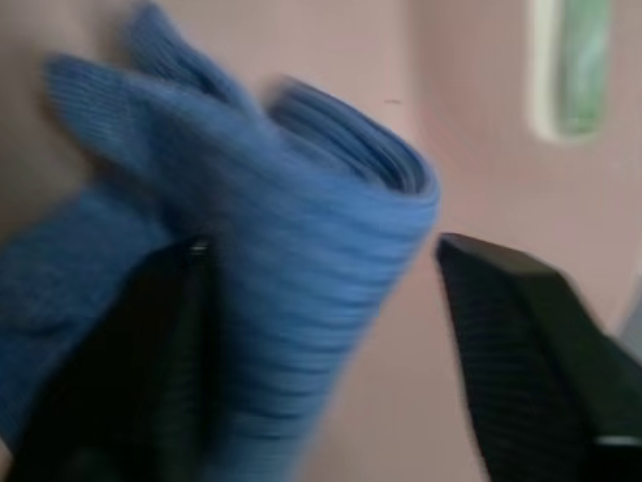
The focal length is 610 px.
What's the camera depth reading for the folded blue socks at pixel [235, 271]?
8.7 cm
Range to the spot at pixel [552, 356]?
6.7 cm
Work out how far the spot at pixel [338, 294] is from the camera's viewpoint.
8.8 cm
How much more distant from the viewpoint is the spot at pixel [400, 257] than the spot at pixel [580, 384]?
3.1 cm
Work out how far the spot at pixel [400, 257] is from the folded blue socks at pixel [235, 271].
2.6 cm
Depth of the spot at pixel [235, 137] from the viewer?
8.9 cm
